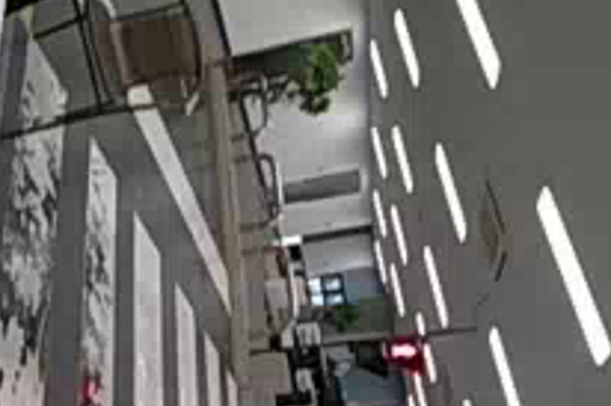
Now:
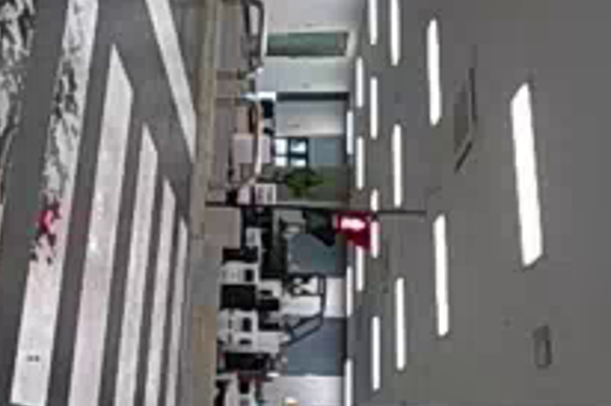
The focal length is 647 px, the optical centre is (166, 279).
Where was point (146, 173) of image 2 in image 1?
[185, 332]
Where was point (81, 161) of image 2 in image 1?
[118, 328]
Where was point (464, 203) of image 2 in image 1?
[514, 311]
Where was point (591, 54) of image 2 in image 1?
[604, 149]
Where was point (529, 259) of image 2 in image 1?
[600, 359]
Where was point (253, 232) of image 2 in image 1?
[303, 375]
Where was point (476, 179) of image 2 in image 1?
[519, 285]
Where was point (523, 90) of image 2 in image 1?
[545, 193]
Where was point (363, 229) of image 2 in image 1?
[415, 355]
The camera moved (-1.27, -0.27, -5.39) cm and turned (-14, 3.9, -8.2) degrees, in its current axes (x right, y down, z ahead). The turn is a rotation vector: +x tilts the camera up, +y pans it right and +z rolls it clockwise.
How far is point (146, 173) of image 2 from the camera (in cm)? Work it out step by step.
Same point in image 1: (185, 332)
Lens distortion: small
Without the rotation = (185, 332) rotated by (14, -3.9, 8.2) degrees = (144, 172)
Shift in x = 144 − 146 = -2 px, too small to triangulate
Depth by eye ≈ 471.1 cm
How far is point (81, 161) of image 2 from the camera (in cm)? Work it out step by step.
Same point in image 1: (118, 328)
Lens distortion: small
Without the rotation = (118, 328) rotated by (14, -3.9, 8.2) degrees = (77, 158)
Shift in x = 77 − 81 = -4 px, too small to triangulate
Depth by eye ≈ 338.1 cm
